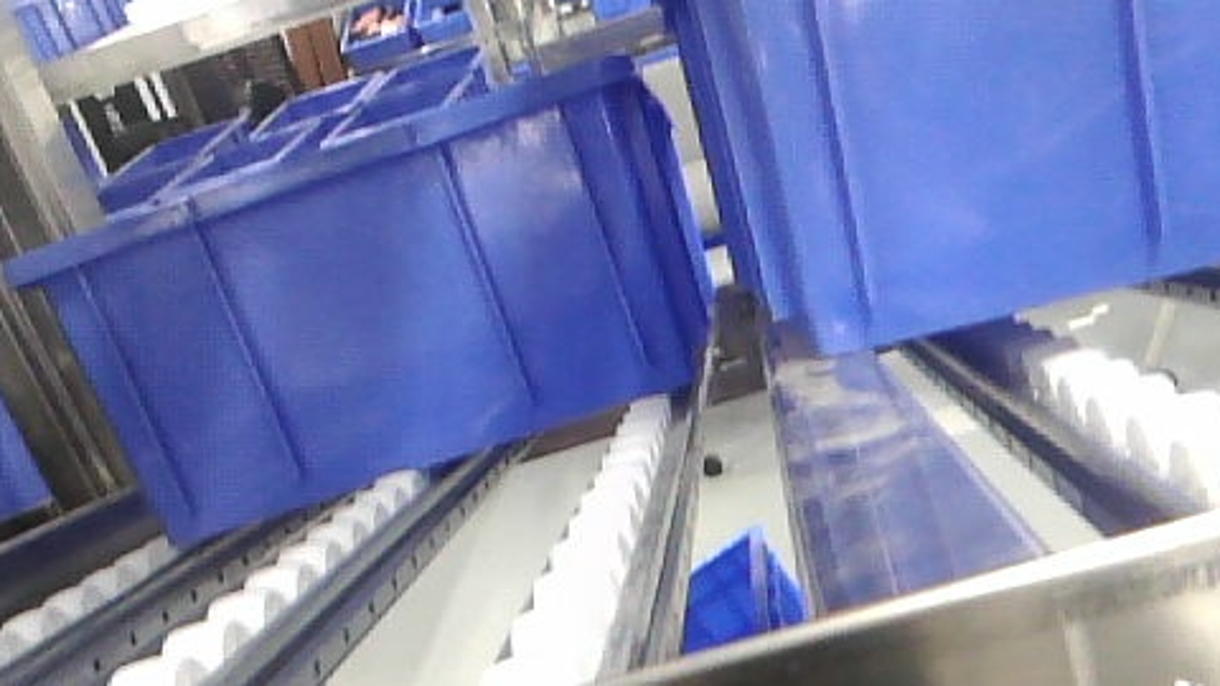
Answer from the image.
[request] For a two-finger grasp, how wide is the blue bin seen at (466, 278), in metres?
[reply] About 0.18 metres, judging by the image.
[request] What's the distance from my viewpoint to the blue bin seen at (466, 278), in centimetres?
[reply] 67 centimetres or so.
